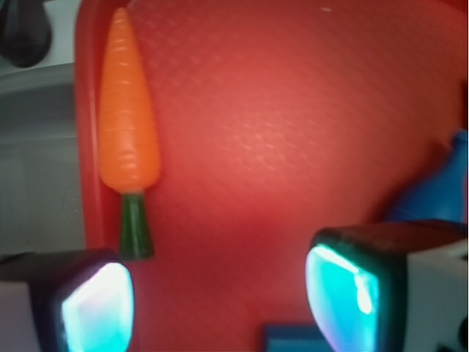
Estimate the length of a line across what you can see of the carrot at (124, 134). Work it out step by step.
True span ≈ 2.7 cm
Edge pixels: (98, 136), (156, 132)
Span in pixels = √((156 - 98)² + (136 - 132)²) = 58 px
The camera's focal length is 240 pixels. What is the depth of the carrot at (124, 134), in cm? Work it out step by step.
Depth = focal length · true span / span in pixels = 240 · 2.7 / 58 = 11.2 cm
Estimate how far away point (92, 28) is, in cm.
11.7
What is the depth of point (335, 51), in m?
0.131
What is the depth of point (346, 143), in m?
0.132
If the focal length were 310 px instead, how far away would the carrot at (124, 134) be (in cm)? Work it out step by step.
Depth = focal length · true span / span in pixels = 310 · 2.7 / 58 = 14.4 cm
